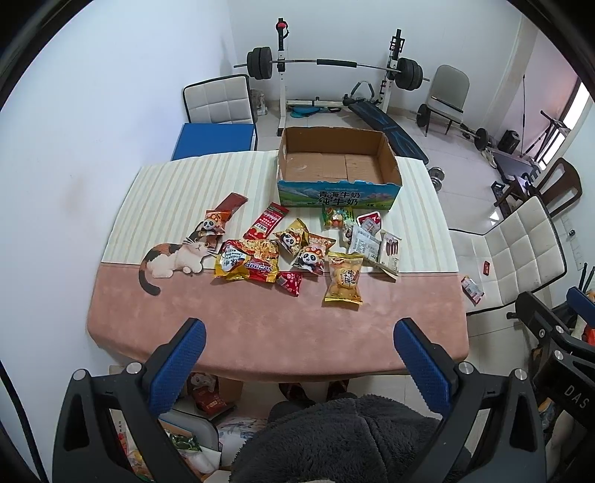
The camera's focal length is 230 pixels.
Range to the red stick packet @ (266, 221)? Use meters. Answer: Its depth is about 0.644 meters.
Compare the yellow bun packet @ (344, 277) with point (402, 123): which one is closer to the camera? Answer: The yellow bun packet @ (344, 277), it seems.
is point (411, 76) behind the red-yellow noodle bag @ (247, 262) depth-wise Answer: yes
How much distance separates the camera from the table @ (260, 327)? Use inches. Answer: The camera is 20.8 inches from the table @ (260, 327).
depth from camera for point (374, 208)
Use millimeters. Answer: I'd say 657 millimeters.
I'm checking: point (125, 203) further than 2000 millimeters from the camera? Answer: no
